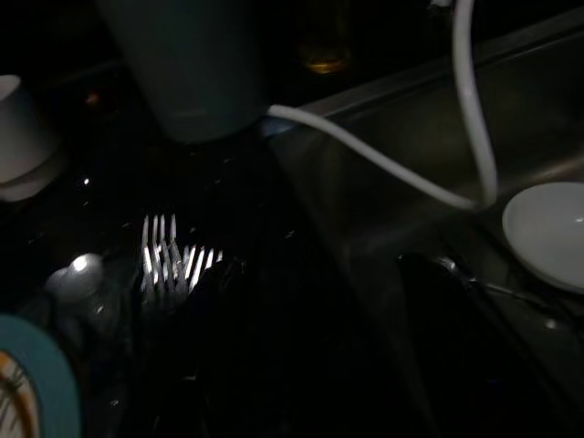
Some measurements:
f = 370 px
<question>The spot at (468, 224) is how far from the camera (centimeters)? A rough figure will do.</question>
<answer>approximately 49cm</answer>
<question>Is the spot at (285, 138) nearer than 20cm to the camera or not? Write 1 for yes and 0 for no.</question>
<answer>0</answer>
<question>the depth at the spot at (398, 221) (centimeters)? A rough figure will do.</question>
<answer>approximately 47cm</answer>
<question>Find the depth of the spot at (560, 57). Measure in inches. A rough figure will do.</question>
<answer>approximately 16in</answer>
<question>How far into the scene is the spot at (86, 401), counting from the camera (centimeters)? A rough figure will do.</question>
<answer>approximately 16cm</answer>
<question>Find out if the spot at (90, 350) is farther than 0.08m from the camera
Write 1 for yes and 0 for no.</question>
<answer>1</answer>
